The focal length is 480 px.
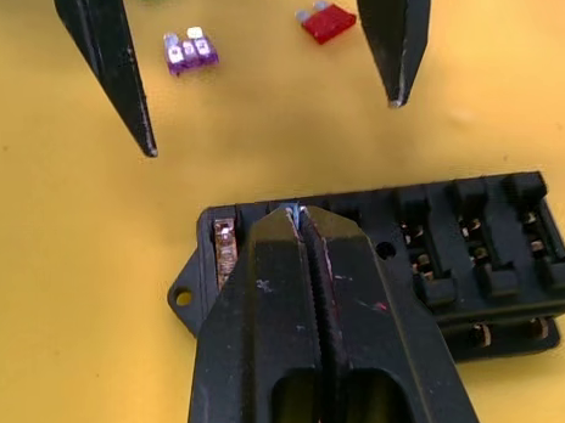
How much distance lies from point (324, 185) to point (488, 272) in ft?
0.196

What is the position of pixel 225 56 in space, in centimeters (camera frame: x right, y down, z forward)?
(-2.2, -6.1, 18.3)

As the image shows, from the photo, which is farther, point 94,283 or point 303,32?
point 303,32

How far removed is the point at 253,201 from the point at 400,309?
91 mm

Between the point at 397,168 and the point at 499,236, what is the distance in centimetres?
4.5

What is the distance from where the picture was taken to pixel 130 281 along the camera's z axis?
0.142 m

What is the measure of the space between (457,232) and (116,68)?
9.7cm

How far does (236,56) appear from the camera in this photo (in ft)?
0.601

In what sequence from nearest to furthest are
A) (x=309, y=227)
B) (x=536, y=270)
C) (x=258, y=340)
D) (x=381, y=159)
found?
(x=258, y=340)
(x=309, y=227)
(x=536, y=270)
(x=381, y=159)

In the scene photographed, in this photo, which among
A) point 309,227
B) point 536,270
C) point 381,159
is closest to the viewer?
point 309,227

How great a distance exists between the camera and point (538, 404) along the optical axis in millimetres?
134

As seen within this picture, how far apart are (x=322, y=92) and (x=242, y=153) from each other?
3.9cm

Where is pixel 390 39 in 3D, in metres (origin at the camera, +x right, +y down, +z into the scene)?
(0.031, -0.050, 0.137)

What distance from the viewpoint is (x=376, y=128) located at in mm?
169

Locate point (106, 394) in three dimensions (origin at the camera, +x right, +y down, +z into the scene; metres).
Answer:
(-0.048, 0.049, 0.129)

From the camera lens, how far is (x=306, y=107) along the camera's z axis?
6.79 inches

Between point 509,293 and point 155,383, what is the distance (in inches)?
3.67

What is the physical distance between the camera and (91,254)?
14.5cm

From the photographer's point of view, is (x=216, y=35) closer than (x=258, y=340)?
No

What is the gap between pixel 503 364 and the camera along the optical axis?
139mm

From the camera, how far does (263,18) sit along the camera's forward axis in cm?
19.3

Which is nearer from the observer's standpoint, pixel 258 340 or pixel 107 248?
pixel 258 340

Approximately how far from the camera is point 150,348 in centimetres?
13.4
